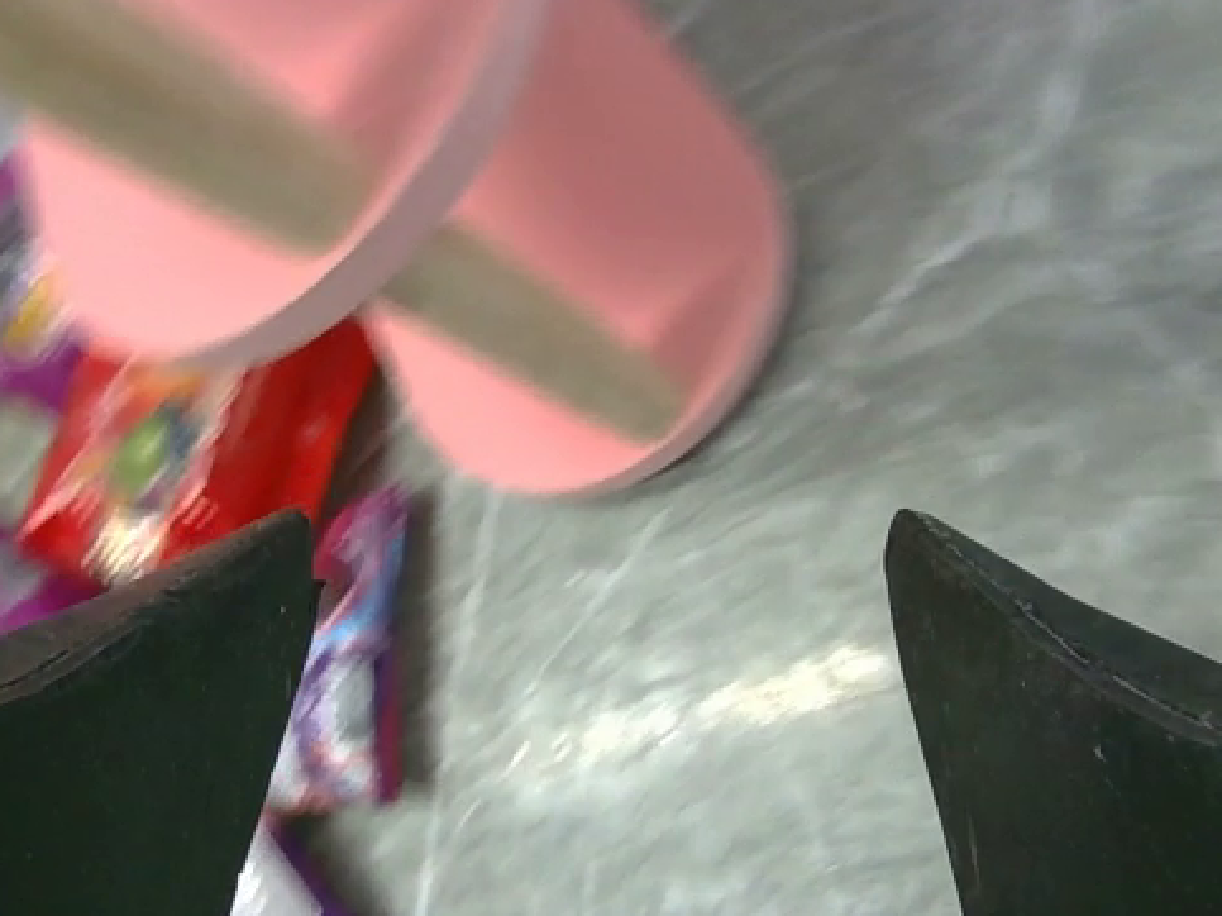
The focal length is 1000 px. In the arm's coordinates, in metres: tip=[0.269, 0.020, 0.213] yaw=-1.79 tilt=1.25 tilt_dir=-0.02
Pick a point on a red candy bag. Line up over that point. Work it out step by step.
Red candy bag: at (168, 456)
Spot straight below the gripper: (949, 645)
Error right in the image ~ -0.331 m
Error up in the image ~ 0.094 m
Image right, in the arm's axes = (cos(yaw), sin(yaw)) = (cos(-1.79), sin(-1.79)) = (-0.217, -0.976)
Image up, in the arm's axes = (-sin(yaw), cos(yaw)) = (0.976, -0.217)
Move = error right * image right + error up * image up = -0.331 * (-0.217, -0.976) + 0.094 * (0.976, -0.217) = (0.164, 0.303) m
Goal = tip + move = (0.269, 0.020) + (0.164, 0.303) = (0.433, 0.323) m
Length of the move = sqrt(0.164**2 + 0.303**2) = 0.345 m
Lined up already (within 0.02 m)? 0.345 >= 0.02, so no
